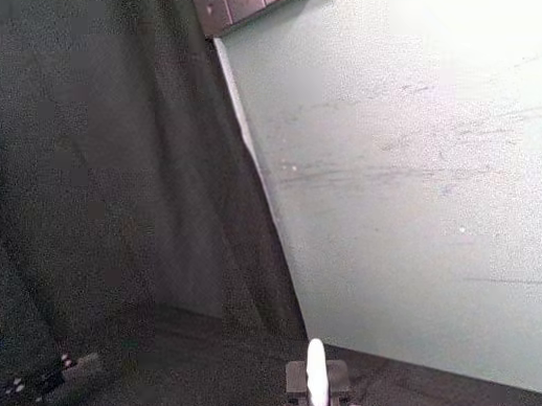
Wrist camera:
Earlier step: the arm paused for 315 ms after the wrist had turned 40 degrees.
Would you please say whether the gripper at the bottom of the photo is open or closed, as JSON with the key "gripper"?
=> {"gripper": "closed"}
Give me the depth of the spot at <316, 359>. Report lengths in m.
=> 0.145 m
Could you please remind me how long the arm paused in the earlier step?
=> It paused for 315 ms.
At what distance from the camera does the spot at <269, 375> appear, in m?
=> 0.507 m
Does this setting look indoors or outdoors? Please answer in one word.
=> Indoors
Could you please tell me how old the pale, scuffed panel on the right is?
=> I'm sorry, but I can't tell its age from a photo.
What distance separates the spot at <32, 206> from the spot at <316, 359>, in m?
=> 0.743 m
